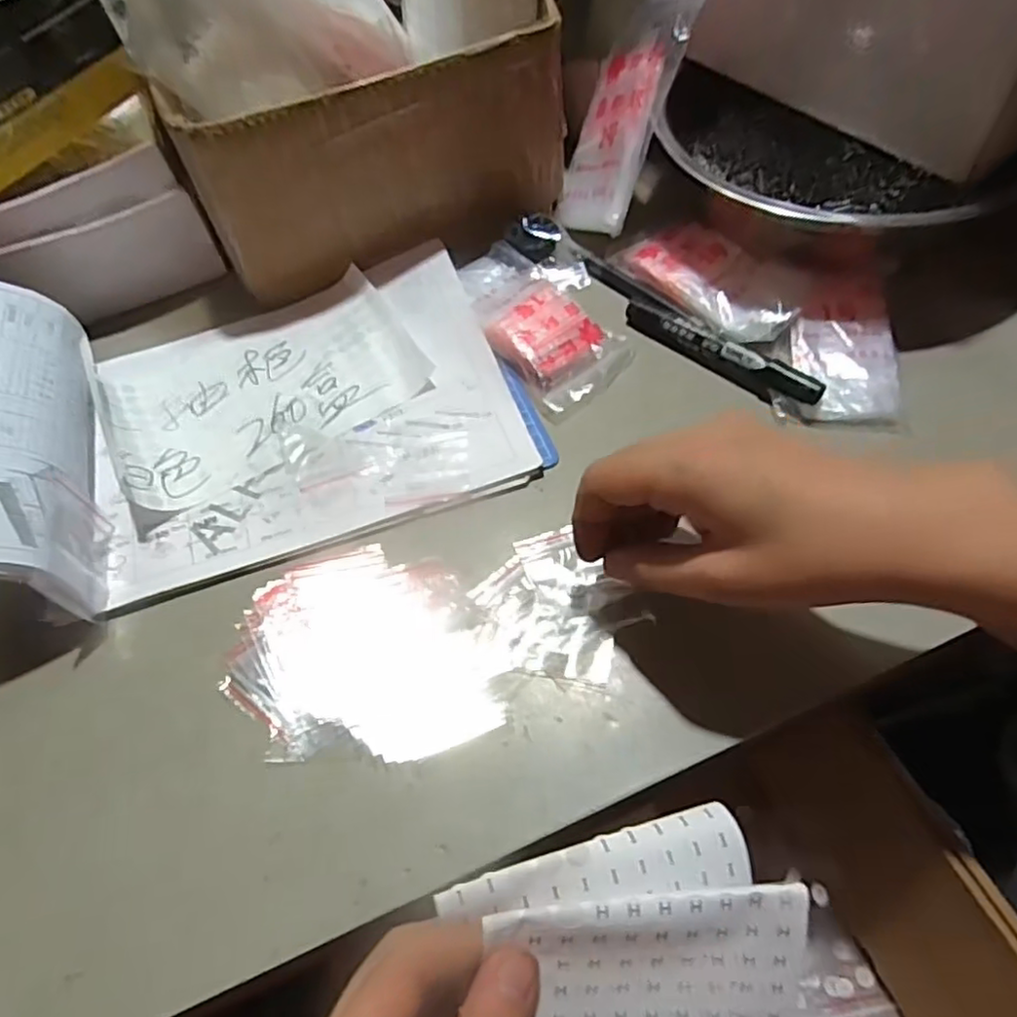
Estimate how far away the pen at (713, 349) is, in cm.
40.2
